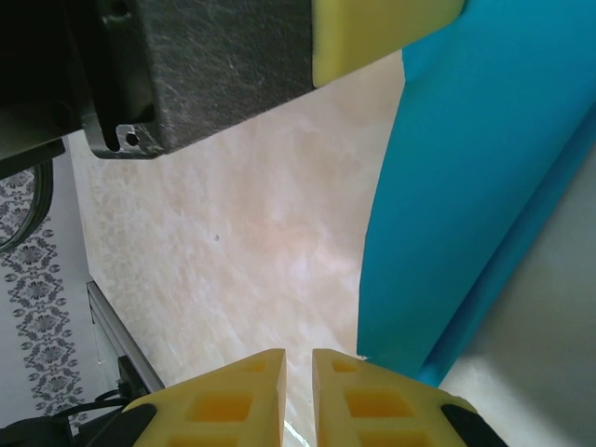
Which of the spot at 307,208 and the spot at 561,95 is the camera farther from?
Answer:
spot at 307,208
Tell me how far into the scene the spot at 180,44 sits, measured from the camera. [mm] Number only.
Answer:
61
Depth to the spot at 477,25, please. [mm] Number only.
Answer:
76
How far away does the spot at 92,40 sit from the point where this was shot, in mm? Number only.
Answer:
67
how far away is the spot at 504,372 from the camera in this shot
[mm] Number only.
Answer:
88
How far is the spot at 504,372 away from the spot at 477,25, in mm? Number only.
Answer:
80
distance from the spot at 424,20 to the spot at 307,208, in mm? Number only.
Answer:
75
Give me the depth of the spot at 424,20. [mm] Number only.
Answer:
70
